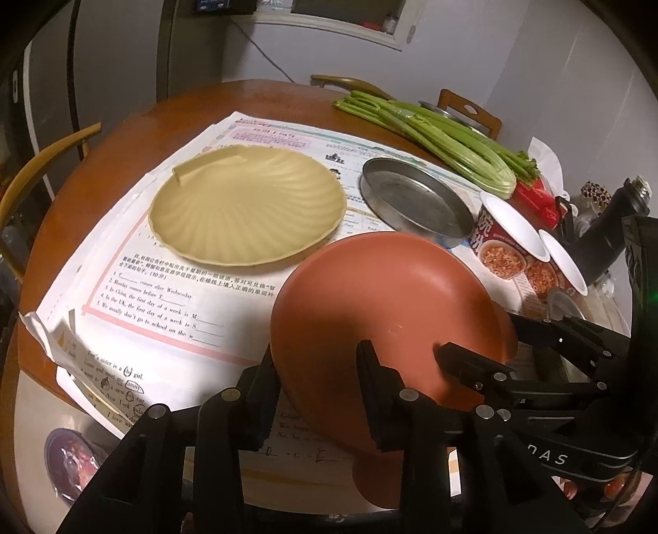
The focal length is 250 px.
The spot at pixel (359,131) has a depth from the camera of 15 inches.
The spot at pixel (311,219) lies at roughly 8 inches from the camera.
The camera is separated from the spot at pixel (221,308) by 6 inches.
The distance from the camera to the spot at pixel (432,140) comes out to 15 inches.
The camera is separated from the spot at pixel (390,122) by 17 inches.
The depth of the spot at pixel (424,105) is 21 inches.
